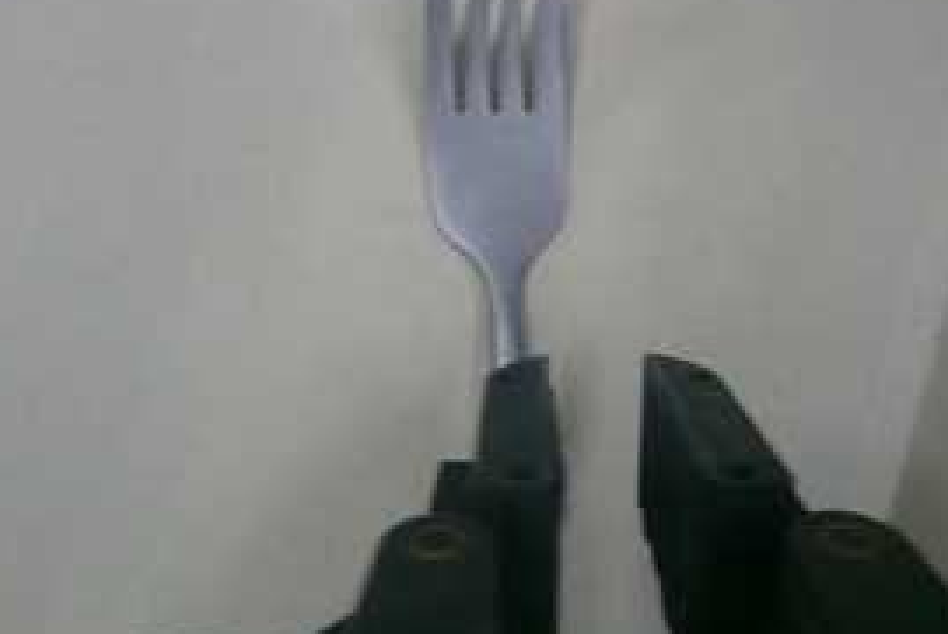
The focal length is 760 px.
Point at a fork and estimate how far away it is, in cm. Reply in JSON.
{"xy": [494, 117], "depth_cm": 13.3}
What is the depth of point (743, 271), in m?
0.136
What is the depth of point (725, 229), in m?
0.137
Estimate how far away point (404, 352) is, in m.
0.130
